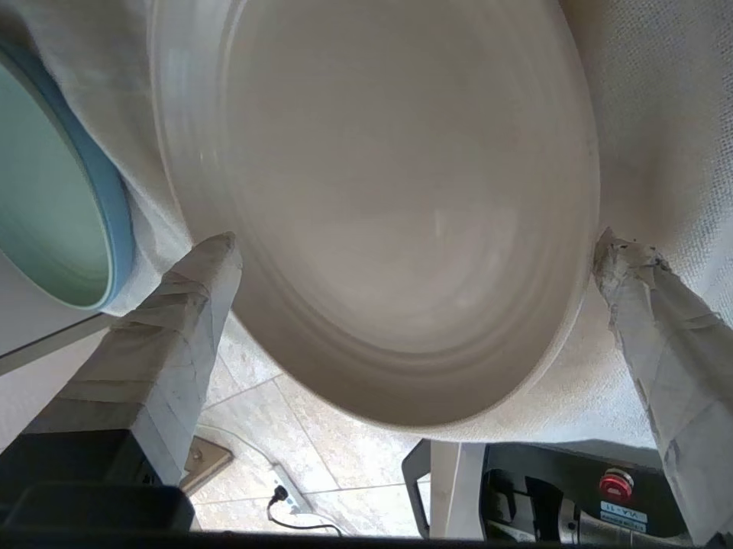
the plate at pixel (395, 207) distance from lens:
16.6 cm.
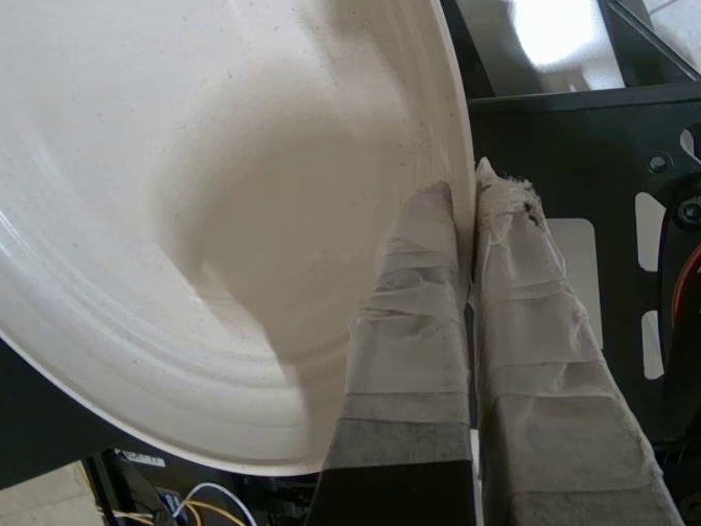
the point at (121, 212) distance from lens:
23.1 cm.
